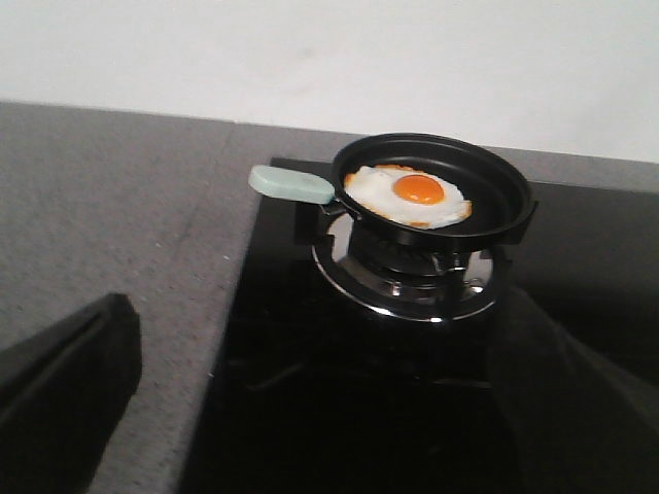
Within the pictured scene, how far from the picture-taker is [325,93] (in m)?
0.662

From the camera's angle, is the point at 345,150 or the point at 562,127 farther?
the point at 562,127

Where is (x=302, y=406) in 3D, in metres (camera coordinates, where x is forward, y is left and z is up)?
(0.331, 0.018, -0.119)

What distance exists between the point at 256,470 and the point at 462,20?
1.754 feet

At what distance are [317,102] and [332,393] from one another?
0.430m

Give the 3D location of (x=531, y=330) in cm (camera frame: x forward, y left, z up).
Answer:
(9.1, -3.6, -1.9)

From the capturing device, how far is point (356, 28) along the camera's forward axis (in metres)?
0.613

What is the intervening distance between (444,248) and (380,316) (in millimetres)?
80

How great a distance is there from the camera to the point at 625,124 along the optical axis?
68.3 centimetres

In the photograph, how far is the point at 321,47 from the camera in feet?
2.058

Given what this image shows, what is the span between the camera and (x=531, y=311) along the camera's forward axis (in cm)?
9.1

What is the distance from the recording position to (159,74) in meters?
0.649

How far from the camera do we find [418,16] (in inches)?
23.77

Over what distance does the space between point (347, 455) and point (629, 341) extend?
0.836ft

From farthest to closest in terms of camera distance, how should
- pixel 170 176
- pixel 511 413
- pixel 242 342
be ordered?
pixel 170 176, pixel 242 342, pixel 511 413

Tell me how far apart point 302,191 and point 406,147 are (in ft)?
0.570

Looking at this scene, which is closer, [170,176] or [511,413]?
[511,413]

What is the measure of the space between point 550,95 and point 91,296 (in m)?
0.585

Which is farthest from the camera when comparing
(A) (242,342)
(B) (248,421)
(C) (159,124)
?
(C) (159,124)

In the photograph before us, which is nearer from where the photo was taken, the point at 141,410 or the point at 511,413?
the point at 511,413

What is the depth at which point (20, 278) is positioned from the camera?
40.1 centimetres

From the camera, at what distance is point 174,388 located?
0.336 metres

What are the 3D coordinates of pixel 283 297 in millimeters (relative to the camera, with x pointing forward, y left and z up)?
(411, 38, -60)
